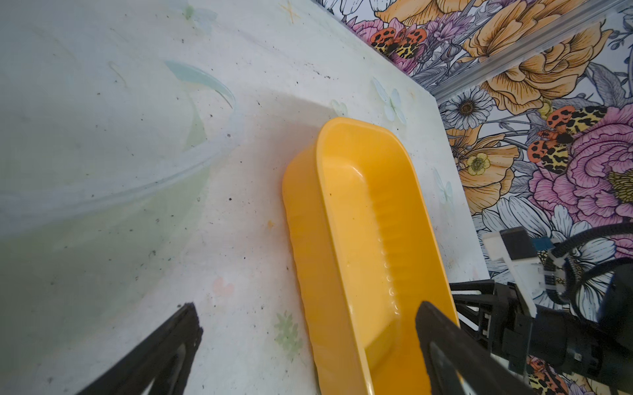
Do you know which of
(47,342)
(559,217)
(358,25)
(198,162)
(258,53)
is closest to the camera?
(47,342)

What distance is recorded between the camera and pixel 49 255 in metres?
0.11

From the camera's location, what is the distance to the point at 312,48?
0.32 m

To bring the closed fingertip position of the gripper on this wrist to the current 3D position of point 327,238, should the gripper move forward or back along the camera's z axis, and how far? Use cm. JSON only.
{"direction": "forward", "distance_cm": 6.1}

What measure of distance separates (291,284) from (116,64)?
201 millimetres

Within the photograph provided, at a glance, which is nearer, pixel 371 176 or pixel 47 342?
pixel 47 342

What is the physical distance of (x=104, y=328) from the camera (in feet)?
0.38

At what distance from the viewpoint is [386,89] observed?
458 millimetres

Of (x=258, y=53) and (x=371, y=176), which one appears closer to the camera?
(x=258, y=53)

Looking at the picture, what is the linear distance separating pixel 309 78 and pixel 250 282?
0.793ft

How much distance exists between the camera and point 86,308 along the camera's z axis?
115 millimetres

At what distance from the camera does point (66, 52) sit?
5.37 inches

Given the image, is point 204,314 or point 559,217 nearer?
point 204,314

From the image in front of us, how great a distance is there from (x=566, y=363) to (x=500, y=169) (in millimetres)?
558

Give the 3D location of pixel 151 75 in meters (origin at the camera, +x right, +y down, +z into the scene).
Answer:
(-0.118, -0.081, 0.165)

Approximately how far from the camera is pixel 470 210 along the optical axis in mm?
712

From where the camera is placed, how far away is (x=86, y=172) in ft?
0.42

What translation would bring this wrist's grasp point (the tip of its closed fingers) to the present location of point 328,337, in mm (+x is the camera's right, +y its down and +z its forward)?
(14, 50, 69)

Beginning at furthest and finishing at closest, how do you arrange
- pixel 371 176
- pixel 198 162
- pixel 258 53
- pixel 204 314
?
pixel 371 176 > pixel 258 53 > pixel 198 162 > pixel 204 314

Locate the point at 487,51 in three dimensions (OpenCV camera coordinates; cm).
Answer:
(49.5, -36.4, 61.5)

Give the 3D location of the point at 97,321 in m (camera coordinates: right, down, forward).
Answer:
(-0.111, 0.064, 0.116)

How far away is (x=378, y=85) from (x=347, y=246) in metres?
0.33

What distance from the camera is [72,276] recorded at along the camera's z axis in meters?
0.11

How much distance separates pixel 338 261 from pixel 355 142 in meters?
0.14

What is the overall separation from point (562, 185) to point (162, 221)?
33.69 inches

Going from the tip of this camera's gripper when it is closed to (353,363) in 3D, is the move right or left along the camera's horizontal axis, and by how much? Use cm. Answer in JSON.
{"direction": "right", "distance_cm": 2.9}

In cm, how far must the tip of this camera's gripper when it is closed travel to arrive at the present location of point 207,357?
9.4
